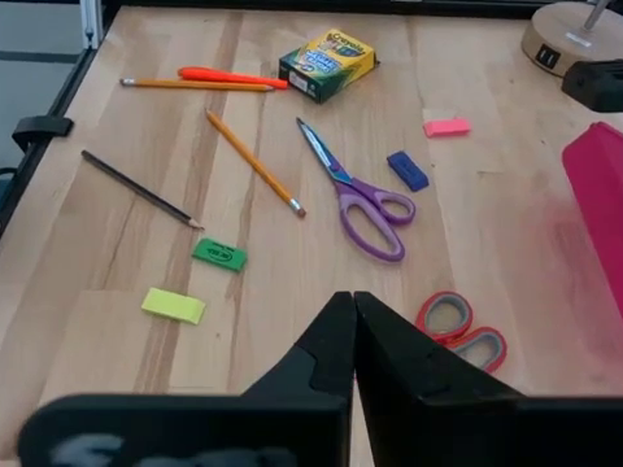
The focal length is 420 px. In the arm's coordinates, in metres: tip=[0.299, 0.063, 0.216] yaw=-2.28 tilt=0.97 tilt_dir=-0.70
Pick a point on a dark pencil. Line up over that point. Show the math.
Dark pencil: pixel (135, 187)
Spot straight below the gripper: (326, 446)
Gap right in the picture ≈ -0.187 m
Gap up in the picture ≈ 0.232 m
Picture right, in the arm's axes = (cos(yaw), sin(yaw)) = (cos(-2.28), sin(-2.28)) = (-0.651, -0.759)
Picture up, in the arm's axes = (-sin(yaw), cos(yaw)) = (0.759, -0.651)
Move = gap right × picture right + gap up × picture up = -0.187 × (-0.651, -0.759) + 0.232 × (0.759, -0.651) = (0.298, -0.009) m
Goal = tip + move = (0.299, 0.063) + (0.298, -0.009) = (0.597, 0.054) m
Length of the move = √(0.298² + (-0.009)²) = 0.298 m
Lined up before moving (within 0.02 m)? 0.298 ≥ 0.02, so no
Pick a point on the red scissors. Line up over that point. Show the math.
Red scissors: pixel (453, 337)
Spot straight below the gripper: (326, 446)
Gap right in the picture ≈ 0.102 m
Gap up in the picture ≈ 0.079 m
Picture right, in the arm's axes = (cos(yaw), sin(yaw)) = (cos(-2.28), sin(-2.28)) = (-0.651, -0.759)
Picture up, in the arm's axes = (-sin(yaw), cos(yaw)) = (0.759, -0.651)
Move = gap right × picture right + gap up × picture up = 0.102 × (-0.651, -0.759) + 0.079 × (0.759, -0.651) = (-0.006, -0.129) m
Goal = tip + move = (0.299, 0.063) + (-0.006, -0.129) = (0.293, -0.066) m
Length of the move = √((-0.006)² + (-0.129)²) = 0.129 m
Lined up before moving (within 0.02 m)? 0.129 ≥ 0.02, so no
